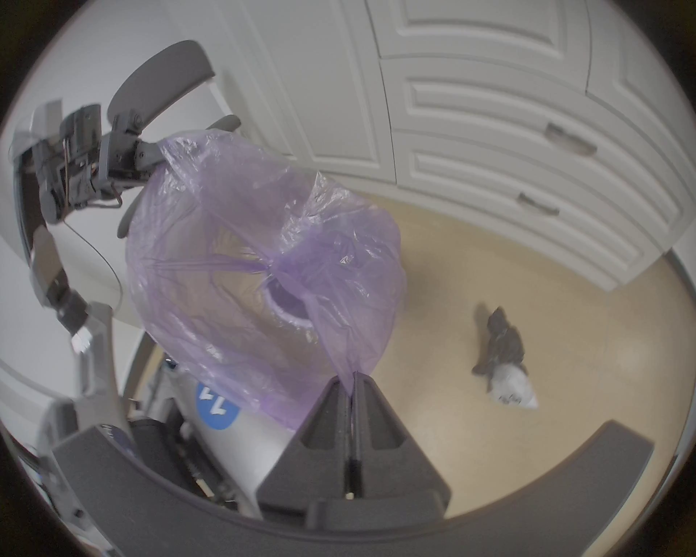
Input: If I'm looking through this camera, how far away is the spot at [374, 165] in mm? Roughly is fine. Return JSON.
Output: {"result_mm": 537}
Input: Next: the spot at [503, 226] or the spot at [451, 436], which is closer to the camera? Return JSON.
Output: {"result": "spot at [451, 436]"}
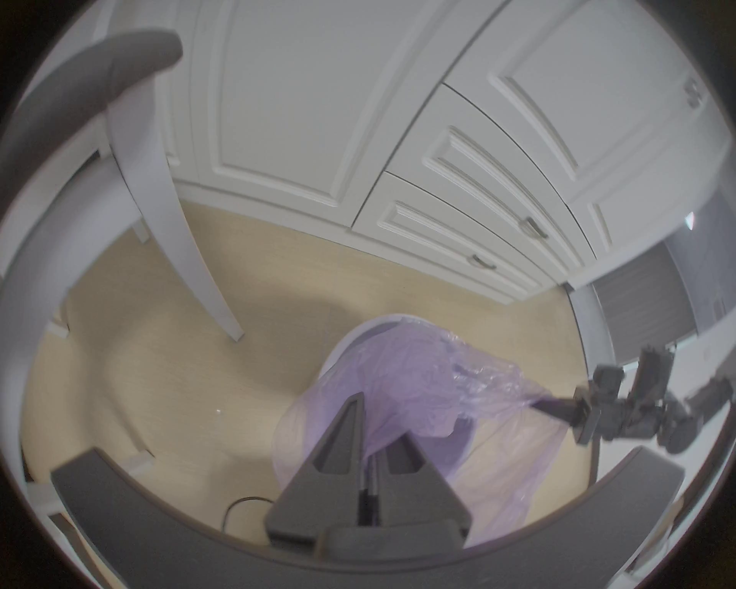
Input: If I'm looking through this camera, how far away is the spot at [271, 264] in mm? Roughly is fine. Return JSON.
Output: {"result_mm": 455}
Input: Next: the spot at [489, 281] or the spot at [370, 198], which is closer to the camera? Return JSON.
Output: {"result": "spot at [370, 198]"}
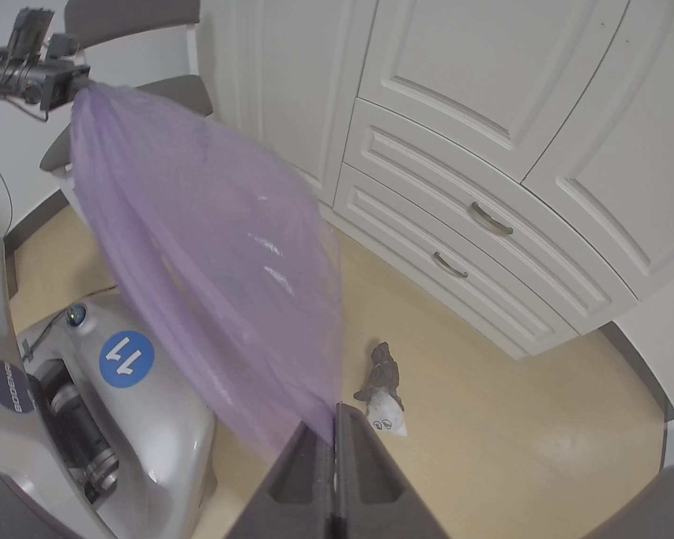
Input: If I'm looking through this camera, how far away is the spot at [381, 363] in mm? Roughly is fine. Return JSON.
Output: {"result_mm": 527}
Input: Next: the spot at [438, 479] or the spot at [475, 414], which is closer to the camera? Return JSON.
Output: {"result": "spot at [438, 479]"}
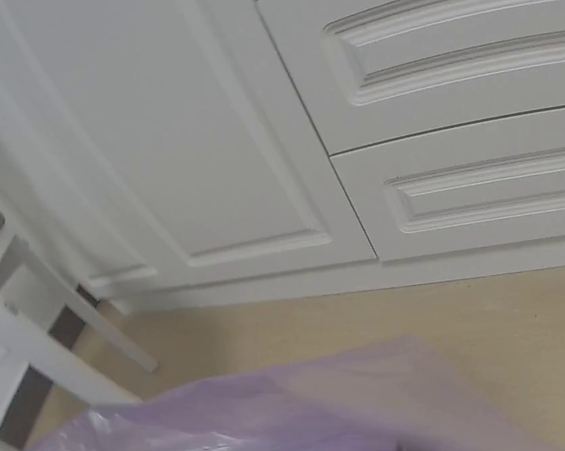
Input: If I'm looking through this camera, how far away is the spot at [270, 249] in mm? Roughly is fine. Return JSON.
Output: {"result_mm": 559}
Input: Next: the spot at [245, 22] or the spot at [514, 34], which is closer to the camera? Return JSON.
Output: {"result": "spot at [514, 34]"}
